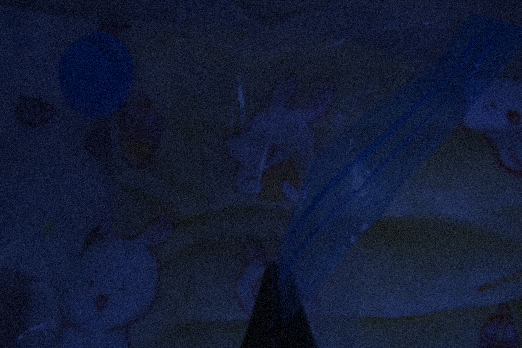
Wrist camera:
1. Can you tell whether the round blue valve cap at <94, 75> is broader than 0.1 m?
no
